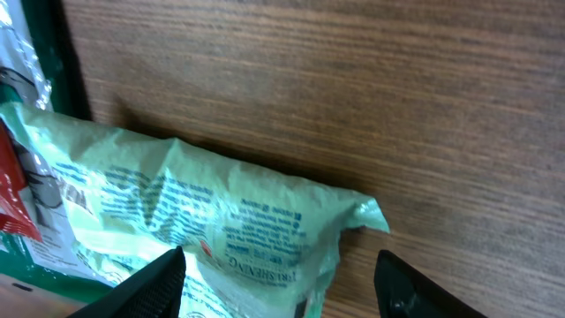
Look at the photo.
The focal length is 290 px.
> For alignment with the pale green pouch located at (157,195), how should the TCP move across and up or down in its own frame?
left 39 millimetres, then up 23 millimetres
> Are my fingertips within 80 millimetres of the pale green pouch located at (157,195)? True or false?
true
